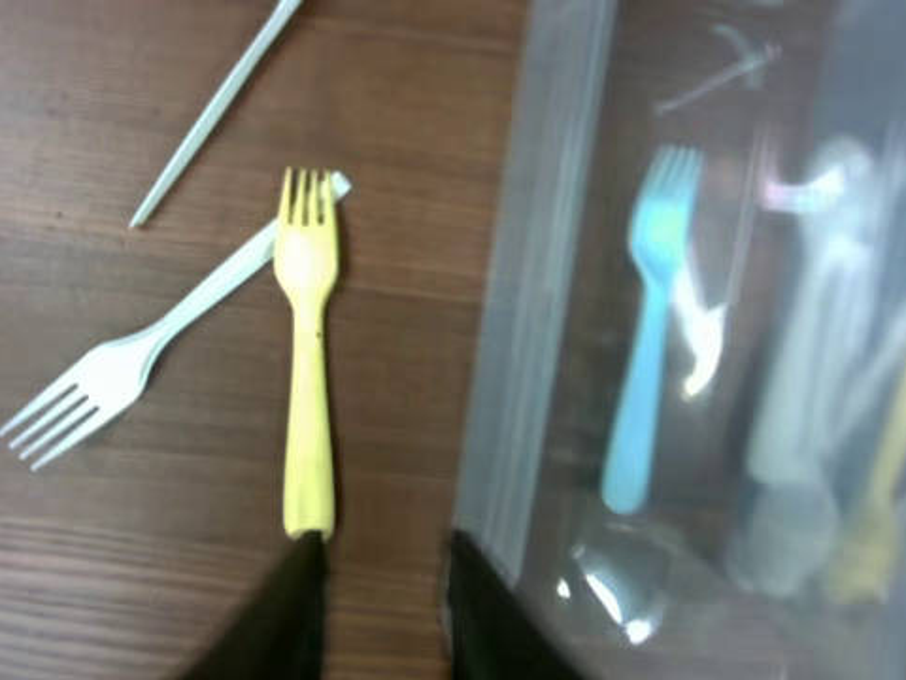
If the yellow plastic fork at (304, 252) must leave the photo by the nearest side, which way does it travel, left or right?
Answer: left
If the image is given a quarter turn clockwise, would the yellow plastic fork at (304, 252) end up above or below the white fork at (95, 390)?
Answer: below
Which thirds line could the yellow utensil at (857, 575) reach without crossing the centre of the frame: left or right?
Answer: right
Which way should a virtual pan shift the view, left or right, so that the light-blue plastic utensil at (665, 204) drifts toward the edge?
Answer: left
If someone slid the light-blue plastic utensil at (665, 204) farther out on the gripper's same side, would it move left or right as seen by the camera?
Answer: right
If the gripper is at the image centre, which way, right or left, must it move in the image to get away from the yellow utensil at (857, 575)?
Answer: left
